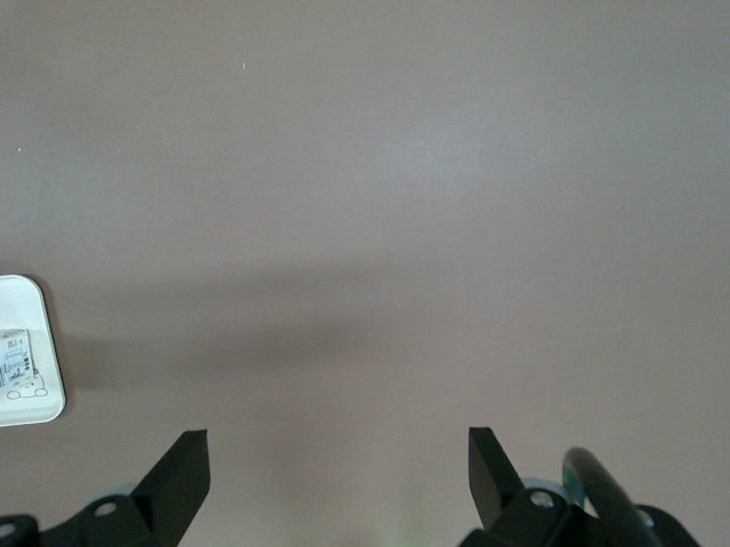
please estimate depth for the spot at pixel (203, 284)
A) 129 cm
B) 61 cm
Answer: B
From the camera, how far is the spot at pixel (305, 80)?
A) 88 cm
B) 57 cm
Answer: B
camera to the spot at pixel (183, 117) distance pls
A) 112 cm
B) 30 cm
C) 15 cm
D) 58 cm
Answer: D
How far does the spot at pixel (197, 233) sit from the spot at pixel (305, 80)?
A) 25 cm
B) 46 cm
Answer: A
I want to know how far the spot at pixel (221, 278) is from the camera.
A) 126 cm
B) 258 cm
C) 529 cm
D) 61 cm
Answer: D
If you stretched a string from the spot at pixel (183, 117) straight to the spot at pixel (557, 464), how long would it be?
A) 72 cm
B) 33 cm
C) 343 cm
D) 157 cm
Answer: A
